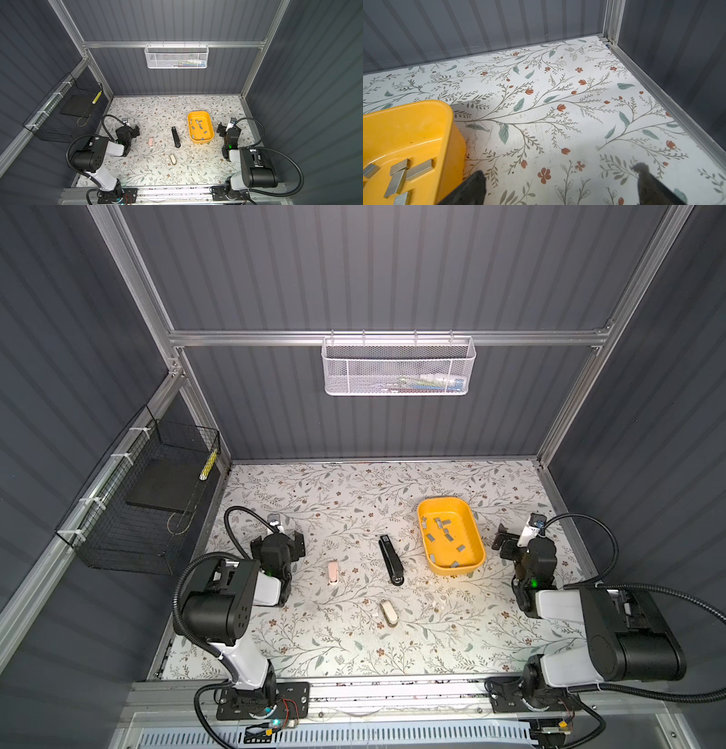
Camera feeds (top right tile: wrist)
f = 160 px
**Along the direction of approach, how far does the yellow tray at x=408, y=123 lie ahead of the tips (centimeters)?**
Looks like 10.7 cm.

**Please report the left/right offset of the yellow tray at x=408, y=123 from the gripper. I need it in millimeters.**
My estimate is 203 mm left.

